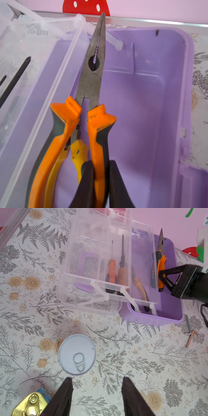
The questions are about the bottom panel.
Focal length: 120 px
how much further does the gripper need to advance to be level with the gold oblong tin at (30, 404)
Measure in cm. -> around 5.8 centimeters
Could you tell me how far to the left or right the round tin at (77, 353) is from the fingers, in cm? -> 4.0 centimeters left
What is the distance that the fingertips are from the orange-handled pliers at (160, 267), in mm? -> around 344 millimeters
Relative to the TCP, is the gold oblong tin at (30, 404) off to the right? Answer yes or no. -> no
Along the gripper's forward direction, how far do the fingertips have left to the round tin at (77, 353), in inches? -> around 4.6 inches
